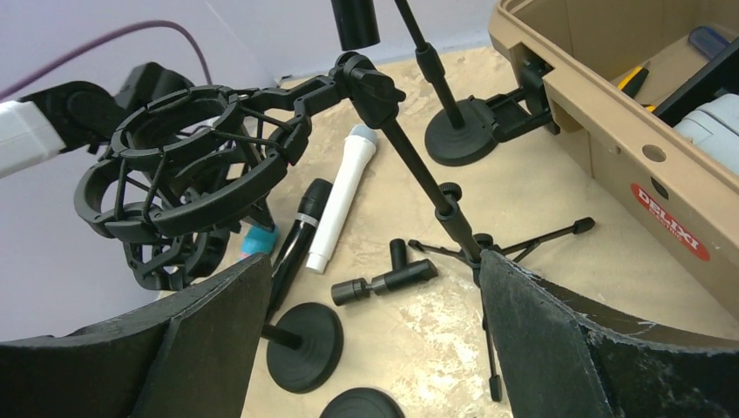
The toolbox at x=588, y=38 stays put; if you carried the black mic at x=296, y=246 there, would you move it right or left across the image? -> Right
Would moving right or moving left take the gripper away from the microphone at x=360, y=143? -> Right
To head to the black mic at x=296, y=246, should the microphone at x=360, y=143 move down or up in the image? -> Down
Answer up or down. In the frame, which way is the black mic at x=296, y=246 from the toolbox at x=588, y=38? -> Down
